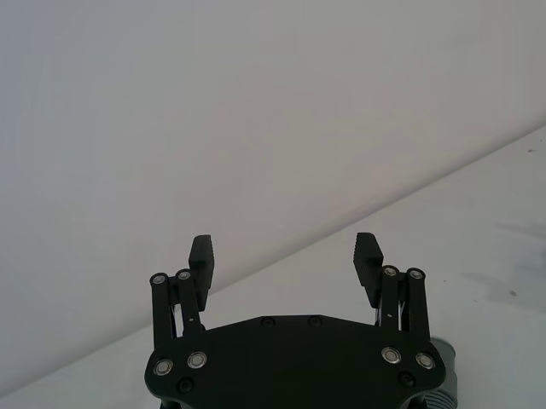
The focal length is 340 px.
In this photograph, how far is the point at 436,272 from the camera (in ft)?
0.91

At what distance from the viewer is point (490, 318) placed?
9.26 inches

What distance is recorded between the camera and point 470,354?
0.706 ft

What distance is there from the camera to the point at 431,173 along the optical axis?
0.44m

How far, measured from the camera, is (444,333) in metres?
0.23

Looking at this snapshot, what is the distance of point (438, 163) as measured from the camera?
0.45 m

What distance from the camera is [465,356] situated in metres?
0.21

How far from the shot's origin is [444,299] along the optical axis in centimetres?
25.4

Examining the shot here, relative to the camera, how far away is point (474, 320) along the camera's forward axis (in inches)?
9.26
